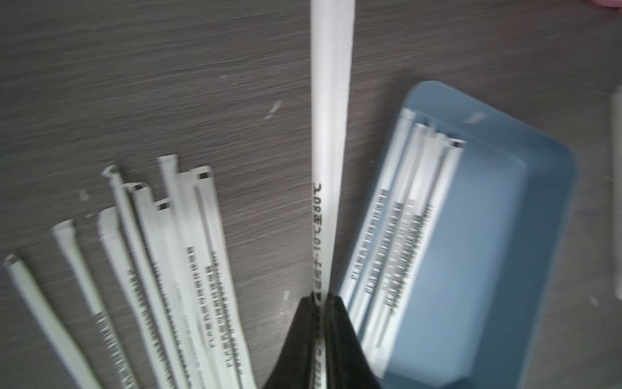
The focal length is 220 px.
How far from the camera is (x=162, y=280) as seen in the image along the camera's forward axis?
0.652ft

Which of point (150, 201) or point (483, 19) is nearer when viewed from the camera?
point (150, 201)

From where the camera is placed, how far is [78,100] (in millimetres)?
197

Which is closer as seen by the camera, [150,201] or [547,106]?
[150,201]

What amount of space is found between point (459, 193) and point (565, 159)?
9.6 centimetres

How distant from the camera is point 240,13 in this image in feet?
0.710

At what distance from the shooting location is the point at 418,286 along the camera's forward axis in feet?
0.737

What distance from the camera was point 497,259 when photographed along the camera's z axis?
0.779ft

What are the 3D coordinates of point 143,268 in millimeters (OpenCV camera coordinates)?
(-156, 68, 198)

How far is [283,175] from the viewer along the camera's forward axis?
216 mm

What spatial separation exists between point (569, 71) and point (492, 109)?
17.2cm

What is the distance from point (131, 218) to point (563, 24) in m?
0.518

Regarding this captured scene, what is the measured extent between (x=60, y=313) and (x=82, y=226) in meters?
0.072

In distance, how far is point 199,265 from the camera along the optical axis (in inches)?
7.98

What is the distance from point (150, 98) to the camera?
0.669 feet

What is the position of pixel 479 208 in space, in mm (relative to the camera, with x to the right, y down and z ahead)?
(178, 20, 236)

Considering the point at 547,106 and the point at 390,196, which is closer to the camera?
the point at 390,196
